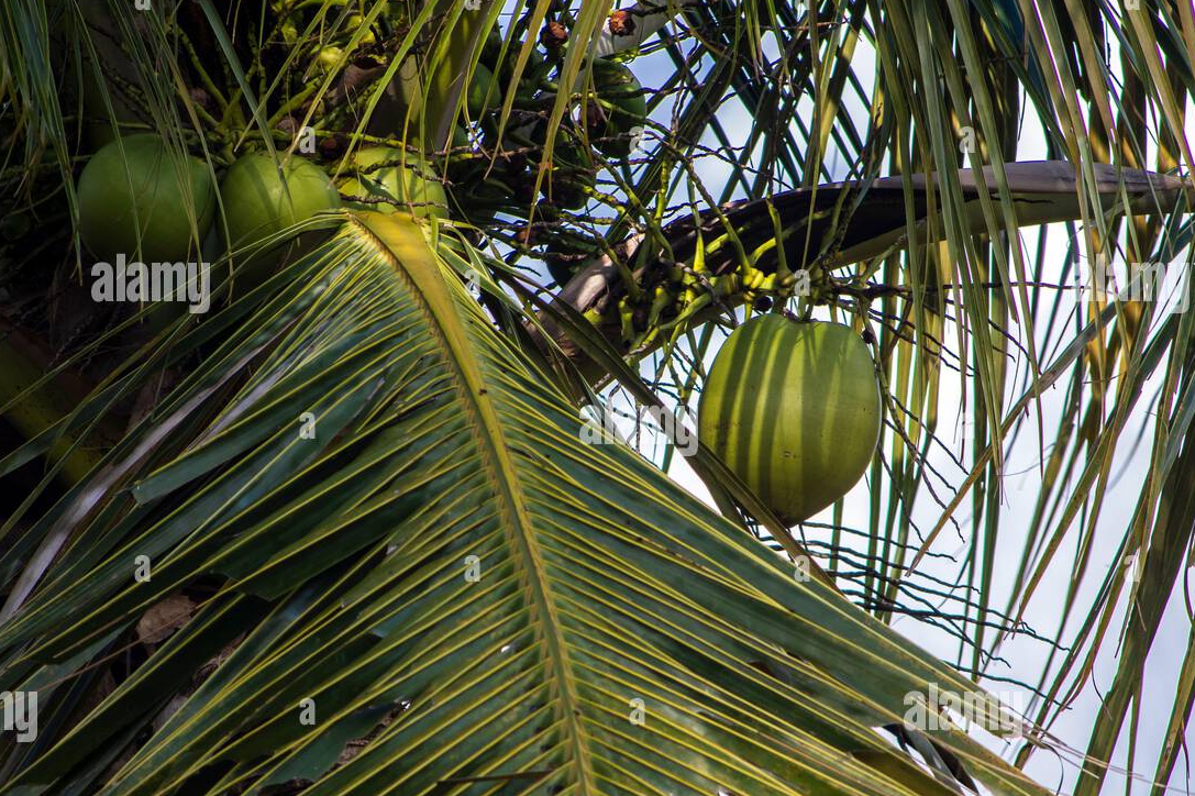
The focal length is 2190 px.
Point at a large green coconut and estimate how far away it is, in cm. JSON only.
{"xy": [792, 412], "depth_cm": 272.8}
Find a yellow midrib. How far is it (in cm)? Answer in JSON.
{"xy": [504, 482], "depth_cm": 220.7}
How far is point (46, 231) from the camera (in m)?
2.753
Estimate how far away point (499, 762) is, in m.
1.930
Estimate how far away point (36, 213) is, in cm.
268.0
